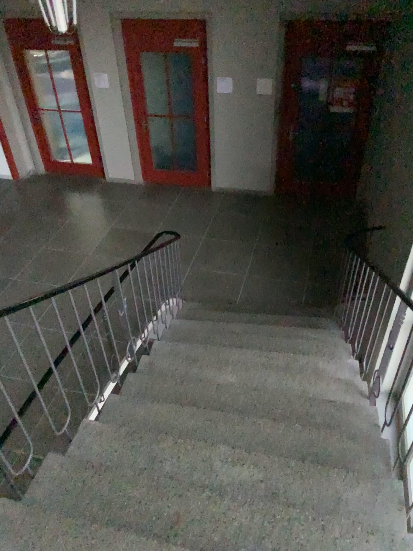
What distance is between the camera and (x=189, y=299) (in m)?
4.88

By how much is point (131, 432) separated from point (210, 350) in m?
1.32

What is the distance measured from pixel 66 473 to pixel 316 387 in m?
1.73

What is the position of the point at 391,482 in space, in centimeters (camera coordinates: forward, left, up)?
(219, -89, -102)

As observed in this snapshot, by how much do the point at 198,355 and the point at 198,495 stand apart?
1596 mm

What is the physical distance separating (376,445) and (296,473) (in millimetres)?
564

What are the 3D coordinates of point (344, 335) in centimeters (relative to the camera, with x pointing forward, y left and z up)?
(408, -124, -59)

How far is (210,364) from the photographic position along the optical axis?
133 inches

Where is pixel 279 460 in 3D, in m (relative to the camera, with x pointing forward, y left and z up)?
(2.24, -0.36, -0.94)

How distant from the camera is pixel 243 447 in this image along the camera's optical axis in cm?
233

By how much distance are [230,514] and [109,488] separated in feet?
1.74

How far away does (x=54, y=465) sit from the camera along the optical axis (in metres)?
2.08

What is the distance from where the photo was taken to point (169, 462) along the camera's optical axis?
219cm

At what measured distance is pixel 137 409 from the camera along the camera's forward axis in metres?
2.66

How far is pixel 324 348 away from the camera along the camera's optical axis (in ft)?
12.4

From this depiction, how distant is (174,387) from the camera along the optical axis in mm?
2967

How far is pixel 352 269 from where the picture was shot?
4266mm
